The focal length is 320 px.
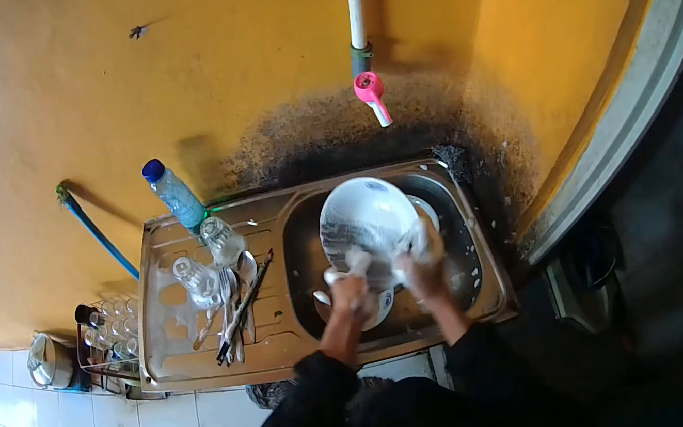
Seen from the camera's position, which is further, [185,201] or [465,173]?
[465,173]

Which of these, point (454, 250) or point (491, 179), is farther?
point (454, 250)

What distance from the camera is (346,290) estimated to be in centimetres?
44.0

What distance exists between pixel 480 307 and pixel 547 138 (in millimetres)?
305

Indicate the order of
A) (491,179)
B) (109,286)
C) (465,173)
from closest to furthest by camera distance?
(491,179), (465,173), (109,286)

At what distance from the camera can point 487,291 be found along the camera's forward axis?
1.707 ft

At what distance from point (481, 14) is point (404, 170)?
15.15 inches

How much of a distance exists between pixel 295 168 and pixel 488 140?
39.6 centimetres

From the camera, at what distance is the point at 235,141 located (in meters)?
0.556

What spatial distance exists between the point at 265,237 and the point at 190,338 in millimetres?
257

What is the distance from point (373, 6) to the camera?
1.307ft

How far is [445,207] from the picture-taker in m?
0.663

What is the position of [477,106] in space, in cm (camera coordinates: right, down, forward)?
(25.5, -20.4, 53.8)

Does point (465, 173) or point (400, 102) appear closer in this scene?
point (400, 102)

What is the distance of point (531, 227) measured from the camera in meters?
0.488

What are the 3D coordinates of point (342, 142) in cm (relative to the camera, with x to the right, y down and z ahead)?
(0.2, -14.0, 62.4)

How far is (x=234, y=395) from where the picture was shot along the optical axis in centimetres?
119.3

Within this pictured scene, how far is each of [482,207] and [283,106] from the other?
433 millimetres

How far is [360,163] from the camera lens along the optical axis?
69.1cm

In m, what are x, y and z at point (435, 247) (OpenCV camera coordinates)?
(0.127, 0.044, 0.415)

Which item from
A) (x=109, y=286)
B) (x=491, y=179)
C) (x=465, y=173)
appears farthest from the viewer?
(x=109, y=286)

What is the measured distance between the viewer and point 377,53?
47.2 centimetres

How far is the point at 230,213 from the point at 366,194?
38.5cm
